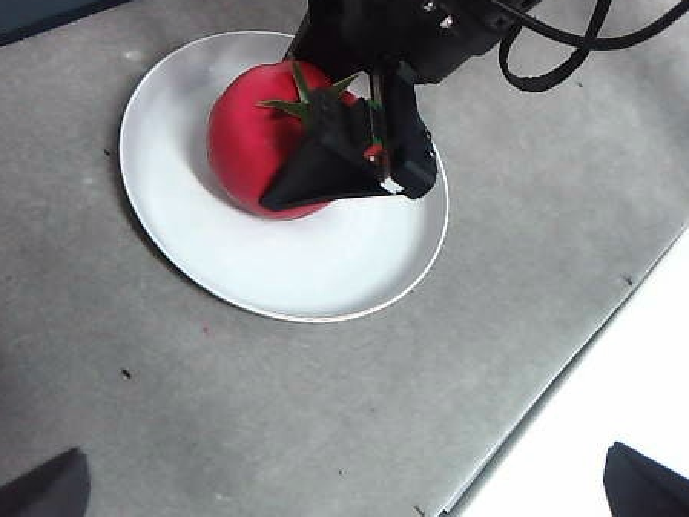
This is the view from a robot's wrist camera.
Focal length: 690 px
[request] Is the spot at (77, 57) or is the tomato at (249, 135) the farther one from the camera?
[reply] The spot at (77, 57)
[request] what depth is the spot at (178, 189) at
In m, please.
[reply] Approximately 0.375 m
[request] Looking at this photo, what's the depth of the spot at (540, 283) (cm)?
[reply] Approximately 43.7 cm
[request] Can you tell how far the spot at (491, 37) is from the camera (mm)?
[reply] Approximately 307 mm
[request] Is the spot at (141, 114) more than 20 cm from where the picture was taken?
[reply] Yes
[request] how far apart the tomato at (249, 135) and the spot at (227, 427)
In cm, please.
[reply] Approximately 14.0 cm
